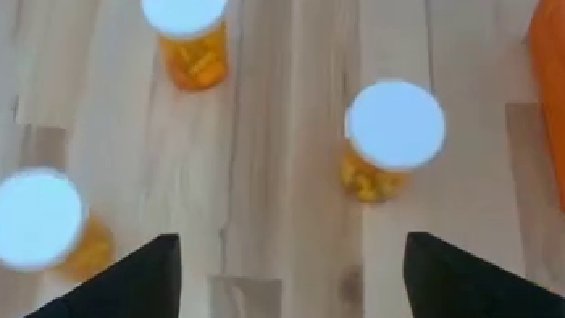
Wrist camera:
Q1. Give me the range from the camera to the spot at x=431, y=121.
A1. It's roughly 9.8 in from the lens.

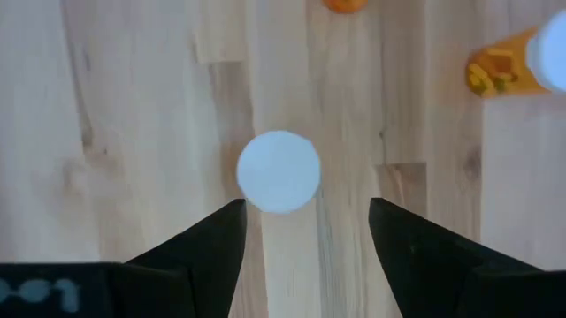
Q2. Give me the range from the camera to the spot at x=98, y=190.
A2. It's roughly 8.6 in from the lens.

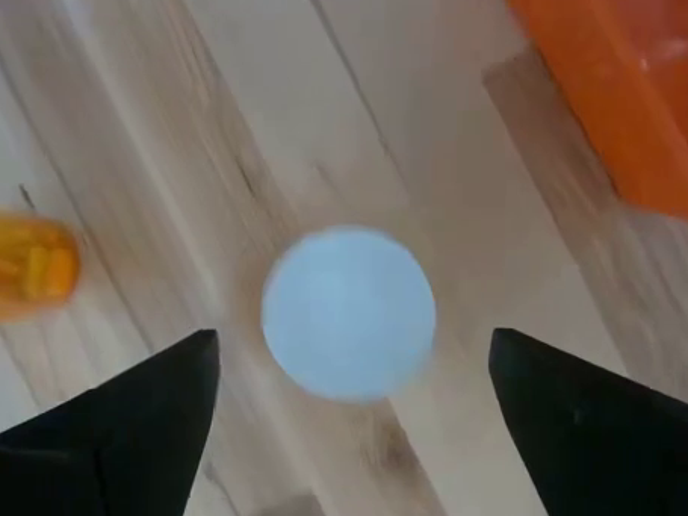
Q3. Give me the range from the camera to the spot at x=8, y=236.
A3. It's roughly 6.0 in from the lens.

